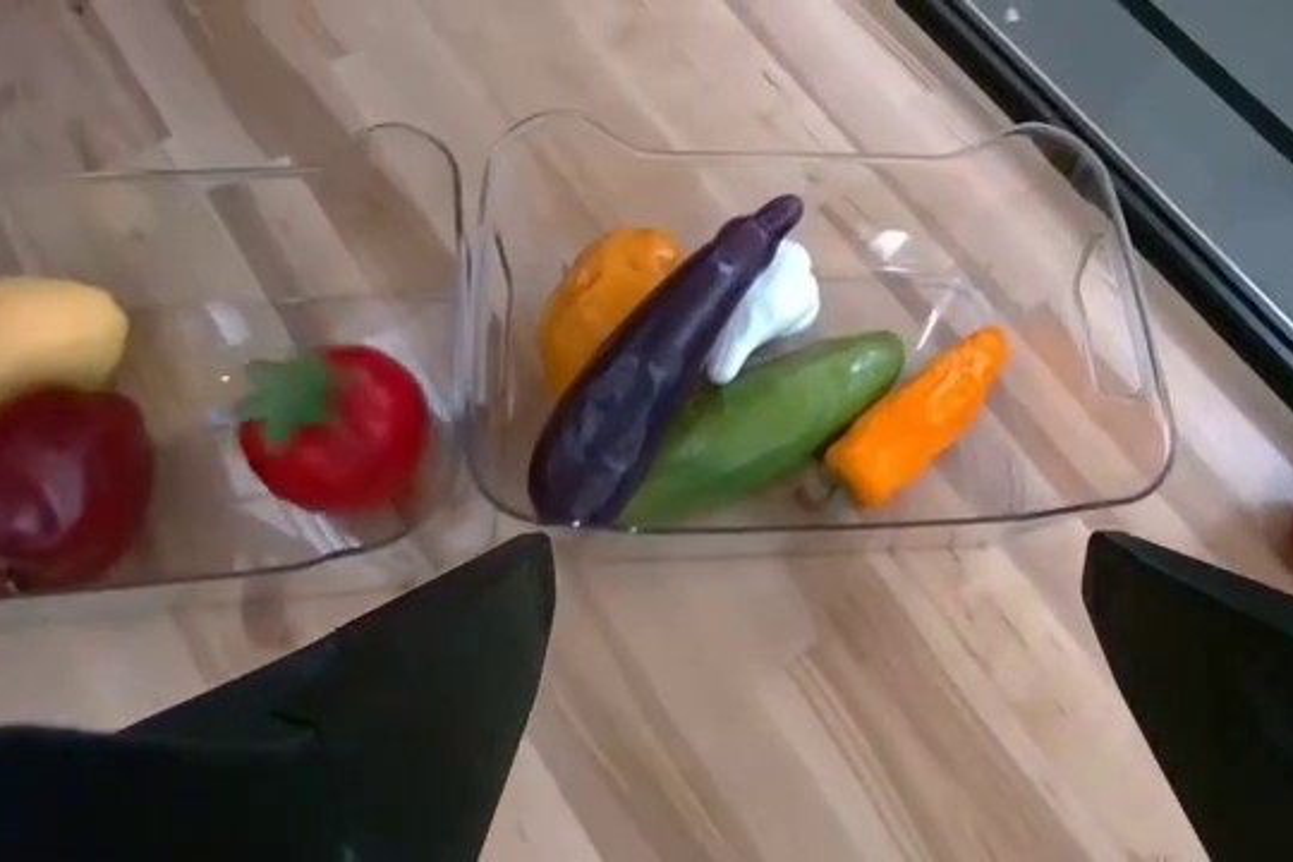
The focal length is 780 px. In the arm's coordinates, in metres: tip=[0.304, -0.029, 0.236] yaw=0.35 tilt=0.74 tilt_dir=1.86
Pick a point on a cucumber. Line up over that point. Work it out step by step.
Cucumber: at (760, 420)
Spot straight below the gripper: (749, 685)
Offset right in the image ≈ 0.002 m
Offset up in the image ≈ 0.107 m
Image right, in the arm's axes = (cos(yaw), sin(yaw)) = (cos(0.35), sin(0.35)) = (0.939, 0.343)
Image up, in the arm's axes = (-sin(yaw), cos(yaw)) = (-0.343, 0.939)
Move = offset right × image right + offset up × image up = 0.002 × (0.939, 0.343) + 0.107 × (-0.343, 0.939) = (-0.035, 0.101) m
New position = tip + move = (0.304, -0.029) + (-0.035, 0.101) = (0.269, 0.072) m
Length of the move = √((-0.035)² + 0.101²) = 0.107 m
Lined up already (within 0.02 m)? 0.107 ≥ 0.02, so no
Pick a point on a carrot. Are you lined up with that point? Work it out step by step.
Carrot: at (923, 413)
Spot straight below the gripper: (749, 685)
Offset right in the image ≈ 0.077 m
Offset up in the image ≈ 0.117 m
Image right, in the arm's axes = (cos(yaw), sin(yaw)) = (cos(0.35), sin(0.35)) = (0.939, 0.343)
Image up, in the arm's axes = (-sin(yaw), cos(yaw)) = (-0.343, 0.939)
Move = offset right × image right + offset up × image up = 0.077 × (0.939, 0.343) + 0.117 × (-0.343, 0.939) = (0.032, 0.136) m
New position = tip + move = (0.304, -0.029) + (0.032, 0.136) = (0.336, 0.107) m
Length of the move = √(0.032² + 0.136²) = 0.140 m
Lined up (within 0.02 m)? 0.140 ≥ 0.02, so no
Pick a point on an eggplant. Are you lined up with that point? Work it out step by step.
Eggplant: at (657, 360)
Spot straight below the gripper: (749, 685)
Offset right in the image ≈ -0.041 m
Offset up in the image ≈ 0.114 m
Image right, in the arm's axes = (cos(yaw), sin(yaw)) = (cos(0.35), sin(0.35)) = (0.939, 0.343)
Image up, in the arm's axes = (-sin(yaw), cos(yaw)) = (-0.343, 0.939)
Move = offset right × image right + offset up × image up = -0.041 × (0.939, 0.343) + 0.114 × (-0.343, 0.939) = (-0.078, 0.093) m
New position = tip + move = (0.304, -0.029) + (-0.078, 0.093) = (0.226, 0.064) m
Length of the move = √((-0.078)² + 0.093²) = 0.121 m
Lined up (within 0.02 m)? 0.121 ≥ 0.02, so no
